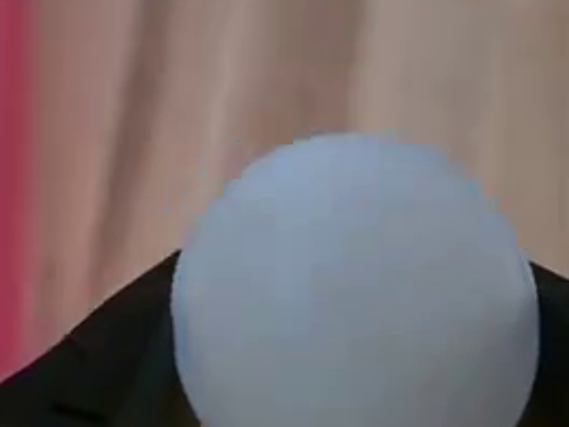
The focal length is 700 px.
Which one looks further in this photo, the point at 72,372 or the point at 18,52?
the point at 18,52

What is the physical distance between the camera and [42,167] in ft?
0.830

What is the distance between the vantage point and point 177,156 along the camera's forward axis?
0.807ft

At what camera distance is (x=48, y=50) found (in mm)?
256

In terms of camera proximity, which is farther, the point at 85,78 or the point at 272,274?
the point at 85,78

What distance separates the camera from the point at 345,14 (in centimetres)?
24.2

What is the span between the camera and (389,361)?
0.077 m

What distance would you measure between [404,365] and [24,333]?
0.666 feet

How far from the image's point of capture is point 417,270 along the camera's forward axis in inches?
3.05

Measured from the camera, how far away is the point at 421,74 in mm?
236

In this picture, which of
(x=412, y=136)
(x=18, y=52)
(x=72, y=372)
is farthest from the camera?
(x=18, y=52)

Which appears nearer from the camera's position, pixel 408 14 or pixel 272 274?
pixel 272 274

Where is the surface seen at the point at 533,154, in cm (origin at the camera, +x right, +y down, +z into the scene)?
(8.3, -2.0, 22.9)

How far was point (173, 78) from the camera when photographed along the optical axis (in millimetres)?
249

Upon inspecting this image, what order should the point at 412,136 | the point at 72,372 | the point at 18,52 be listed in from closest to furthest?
the point at 72,372
the point at 412,136
the point at 18,52

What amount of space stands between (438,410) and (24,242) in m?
0.207

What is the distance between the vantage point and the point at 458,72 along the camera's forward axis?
0.770 ft

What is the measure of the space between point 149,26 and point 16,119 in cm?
6.0

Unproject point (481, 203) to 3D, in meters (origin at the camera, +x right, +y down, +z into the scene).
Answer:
(0.023, -0.001, 0.080)

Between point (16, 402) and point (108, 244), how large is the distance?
0.616 ft

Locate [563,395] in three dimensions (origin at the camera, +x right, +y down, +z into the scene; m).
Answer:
(0.031, 0.020, 0.079)

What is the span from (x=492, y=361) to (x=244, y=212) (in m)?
0.032

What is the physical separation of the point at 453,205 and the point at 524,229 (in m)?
0.161
